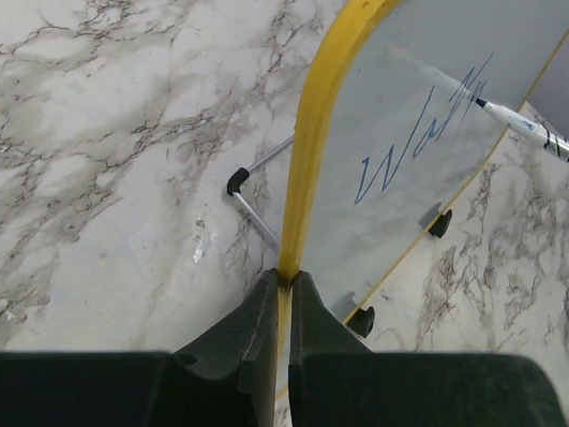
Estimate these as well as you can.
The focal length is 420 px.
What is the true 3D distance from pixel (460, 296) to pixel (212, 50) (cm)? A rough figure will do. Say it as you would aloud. Thirty-four centimetres.
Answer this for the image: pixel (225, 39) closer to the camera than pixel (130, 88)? Nope.
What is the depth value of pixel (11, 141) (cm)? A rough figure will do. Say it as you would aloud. Thirty-one centimetres.
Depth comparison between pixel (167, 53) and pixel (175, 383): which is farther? Pixel (167, 53).
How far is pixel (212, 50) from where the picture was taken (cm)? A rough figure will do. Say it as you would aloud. Forty-one centimetres.
